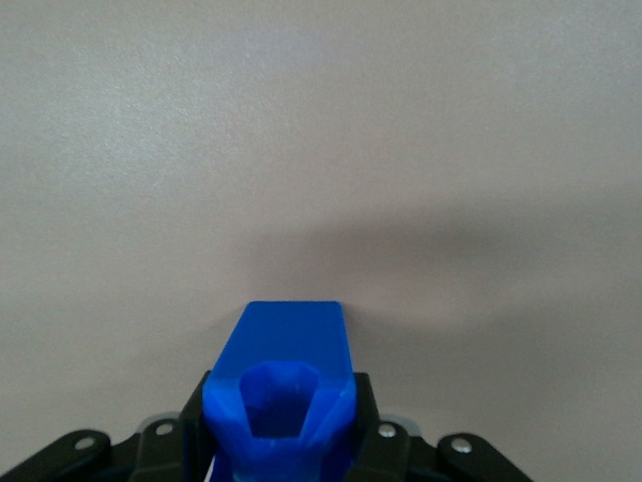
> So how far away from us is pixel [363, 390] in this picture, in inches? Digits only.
5.2
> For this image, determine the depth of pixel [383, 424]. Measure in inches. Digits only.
4.3
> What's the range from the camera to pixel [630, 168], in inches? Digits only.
7.5
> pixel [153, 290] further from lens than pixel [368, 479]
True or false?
true
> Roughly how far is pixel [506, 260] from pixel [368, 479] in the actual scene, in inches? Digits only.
5.8
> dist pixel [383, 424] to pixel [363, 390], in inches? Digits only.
0.9
